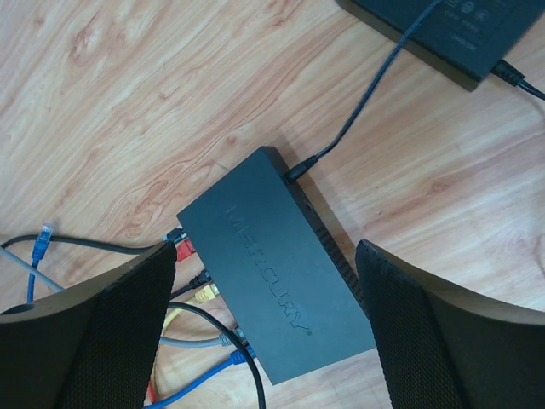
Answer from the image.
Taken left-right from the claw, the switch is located 0.01 m right.
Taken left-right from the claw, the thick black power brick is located 0.09 m right.
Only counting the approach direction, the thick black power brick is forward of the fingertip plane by 0.10 m.
